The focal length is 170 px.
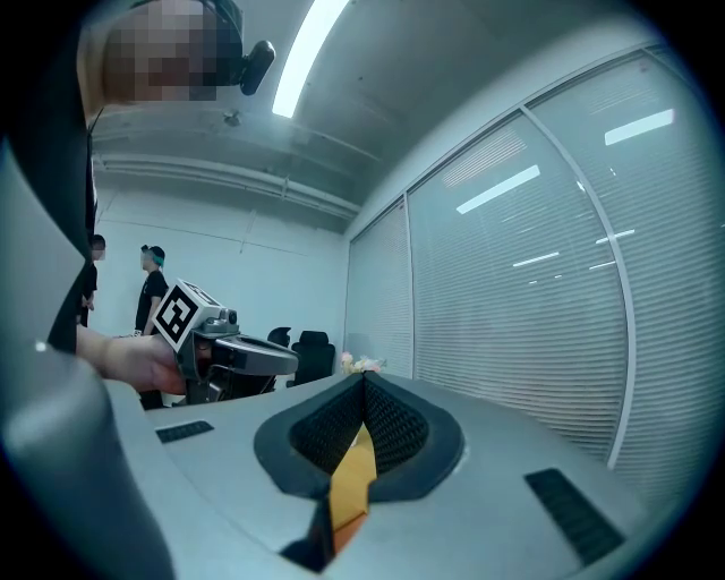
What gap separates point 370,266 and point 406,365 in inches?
39.61

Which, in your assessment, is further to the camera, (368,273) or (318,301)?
(318,301)

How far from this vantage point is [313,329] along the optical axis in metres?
2.079

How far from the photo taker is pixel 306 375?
1809 mm

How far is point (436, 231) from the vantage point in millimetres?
1065

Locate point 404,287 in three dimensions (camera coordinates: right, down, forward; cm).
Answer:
(31.1, -1.5, 126.2)

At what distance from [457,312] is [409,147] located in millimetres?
1623

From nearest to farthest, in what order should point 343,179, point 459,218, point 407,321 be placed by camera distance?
point 459,218, point 407,321, point 343,179

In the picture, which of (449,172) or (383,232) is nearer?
(449,172)

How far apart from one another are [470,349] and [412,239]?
2.851 feet

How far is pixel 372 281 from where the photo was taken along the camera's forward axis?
1679 millimetres

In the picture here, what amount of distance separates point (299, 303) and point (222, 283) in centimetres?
96.1

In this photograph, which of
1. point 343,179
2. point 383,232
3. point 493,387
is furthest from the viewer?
point 343,179

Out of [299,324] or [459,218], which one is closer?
[459,218]

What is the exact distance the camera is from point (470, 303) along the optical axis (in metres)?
0.805

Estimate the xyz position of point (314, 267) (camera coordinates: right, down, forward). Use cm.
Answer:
(-65.7, -28.4, 222.8)

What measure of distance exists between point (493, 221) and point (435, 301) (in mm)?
560

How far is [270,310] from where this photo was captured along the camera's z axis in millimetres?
1885

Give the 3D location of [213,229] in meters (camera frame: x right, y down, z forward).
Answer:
(-1.884, -0.752, 1.680)

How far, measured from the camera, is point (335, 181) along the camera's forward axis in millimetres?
2292

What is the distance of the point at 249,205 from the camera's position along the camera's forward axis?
1930 millimetres

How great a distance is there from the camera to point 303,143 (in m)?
1.814

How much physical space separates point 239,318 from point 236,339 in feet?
6.479
